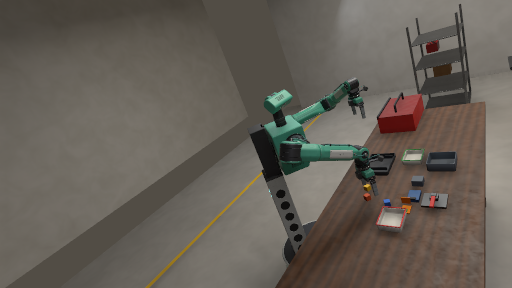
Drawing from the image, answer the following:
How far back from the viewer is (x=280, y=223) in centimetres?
301.2

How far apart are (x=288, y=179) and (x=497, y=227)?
2224mm

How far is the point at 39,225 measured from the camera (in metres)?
4.332

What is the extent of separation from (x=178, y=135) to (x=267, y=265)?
4393mm

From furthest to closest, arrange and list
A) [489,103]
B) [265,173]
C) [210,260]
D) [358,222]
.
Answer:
[489,103]
[210,260]
[265,173]
[358,222]

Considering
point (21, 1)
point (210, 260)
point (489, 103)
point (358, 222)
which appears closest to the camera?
point (358, 222)

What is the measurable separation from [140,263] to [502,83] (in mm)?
5509

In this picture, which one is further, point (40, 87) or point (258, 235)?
point (40, 87)

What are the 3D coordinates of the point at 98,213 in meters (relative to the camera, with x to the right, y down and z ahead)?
(-2.790, 1.231, 4.967)

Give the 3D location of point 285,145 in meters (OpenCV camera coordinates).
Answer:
(0.128, 0.006, 1.214)

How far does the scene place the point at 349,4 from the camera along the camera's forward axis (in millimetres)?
5191

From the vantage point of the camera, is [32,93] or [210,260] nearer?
[210,260]

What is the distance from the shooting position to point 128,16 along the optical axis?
5610 mm

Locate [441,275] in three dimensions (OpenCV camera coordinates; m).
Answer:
(0.653, 0.463, 0.987)

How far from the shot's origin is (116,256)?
3.648 m

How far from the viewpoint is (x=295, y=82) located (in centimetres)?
662.8

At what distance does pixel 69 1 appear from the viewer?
484.0cm

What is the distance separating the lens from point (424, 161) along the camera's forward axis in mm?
1624

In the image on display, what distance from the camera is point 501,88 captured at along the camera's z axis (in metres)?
3.955

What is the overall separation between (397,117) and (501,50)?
3.805 metres

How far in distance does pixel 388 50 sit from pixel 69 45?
5.658 metres

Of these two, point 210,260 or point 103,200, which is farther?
point 103,200

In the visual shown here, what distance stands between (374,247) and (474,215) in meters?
0.427
